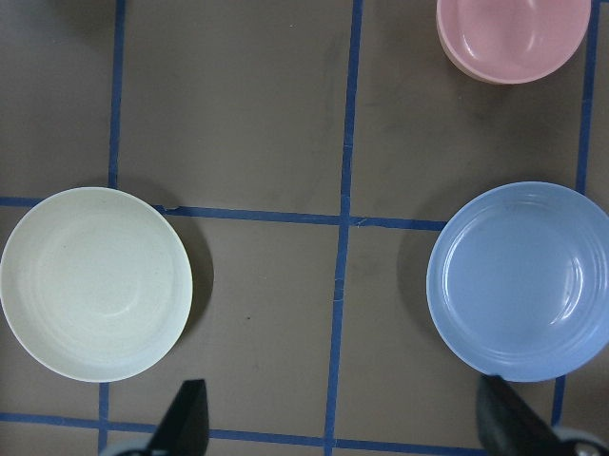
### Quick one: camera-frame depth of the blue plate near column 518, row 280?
Roughly 45.6 centimeters

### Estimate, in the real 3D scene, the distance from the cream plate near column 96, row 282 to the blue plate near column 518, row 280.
Roughly 44.1 centimeters

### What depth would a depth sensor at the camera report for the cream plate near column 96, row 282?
Roughly 47.0 centimeters

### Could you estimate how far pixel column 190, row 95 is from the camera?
Roughly 46.2 centimeters

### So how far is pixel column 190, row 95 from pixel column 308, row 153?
Roughly 13.7 centimeters

